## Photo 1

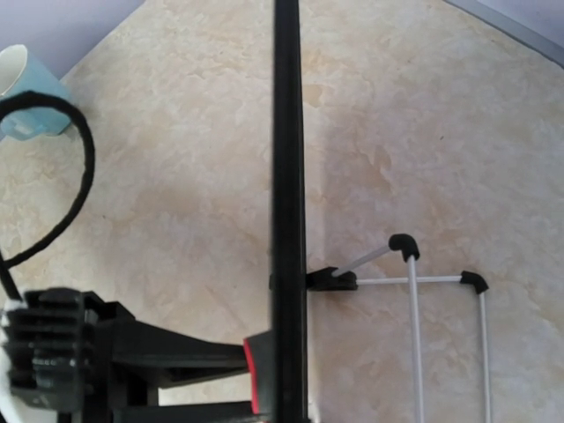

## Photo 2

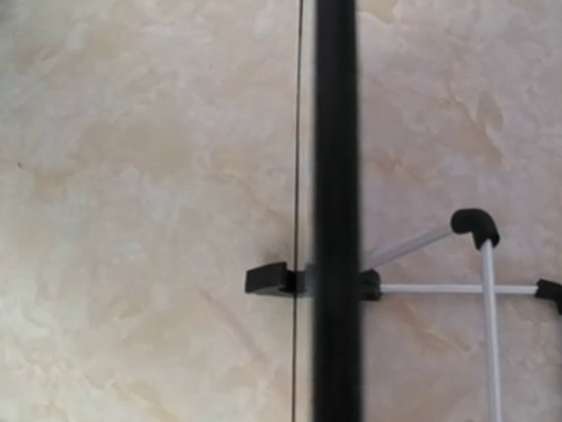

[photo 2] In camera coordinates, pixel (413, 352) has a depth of 381 mm.
